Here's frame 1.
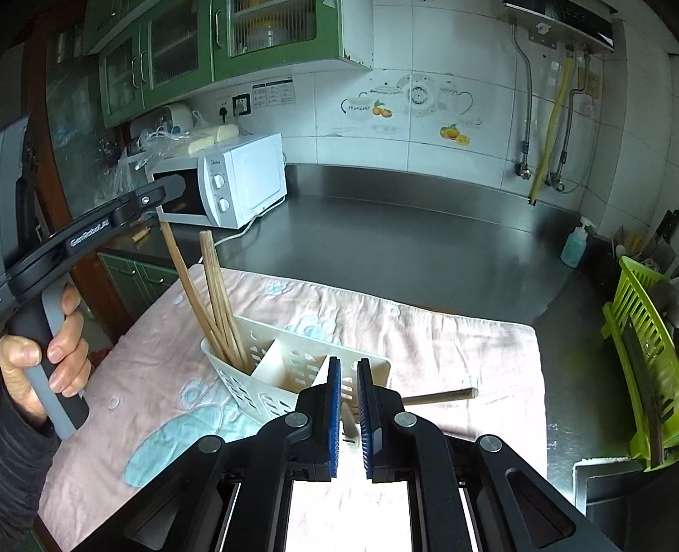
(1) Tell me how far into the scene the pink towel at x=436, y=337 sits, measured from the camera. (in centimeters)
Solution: Close to 44.6 cm.
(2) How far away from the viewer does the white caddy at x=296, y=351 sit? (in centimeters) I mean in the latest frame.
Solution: I'd say 29.3 cm.
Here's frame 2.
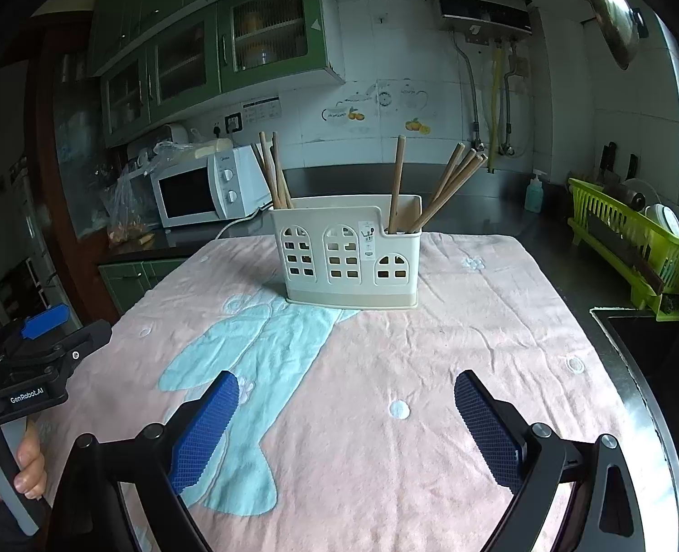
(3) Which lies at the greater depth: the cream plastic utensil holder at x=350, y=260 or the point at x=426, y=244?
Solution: The more distant is the point at x=426, y=244.
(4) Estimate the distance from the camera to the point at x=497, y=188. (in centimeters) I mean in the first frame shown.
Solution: Looks like 81.1 cm.
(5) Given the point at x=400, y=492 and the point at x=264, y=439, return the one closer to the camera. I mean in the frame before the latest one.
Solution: The point at x=264, y=439 is nearer the lens.
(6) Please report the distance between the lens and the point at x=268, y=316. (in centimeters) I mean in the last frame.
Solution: It's roughly 39.2 cm from the lens.
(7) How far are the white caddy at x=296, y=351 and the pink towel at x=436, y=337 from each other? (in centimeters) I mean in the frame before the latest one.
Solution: Somewhere around 26.3 cm.
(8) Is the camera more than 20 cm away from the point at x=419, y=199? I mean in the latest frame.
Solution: yes
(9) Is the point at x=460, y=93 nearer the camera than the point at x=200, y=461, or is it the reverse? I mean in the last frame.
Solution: The point at x=200, y=461 is nearer the lens.
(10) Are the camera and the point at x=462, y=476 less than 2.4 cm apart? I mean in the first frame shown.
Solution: no
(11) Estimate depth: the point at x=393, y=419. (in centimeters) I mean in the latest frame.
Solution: 23.1 cm, roughly.
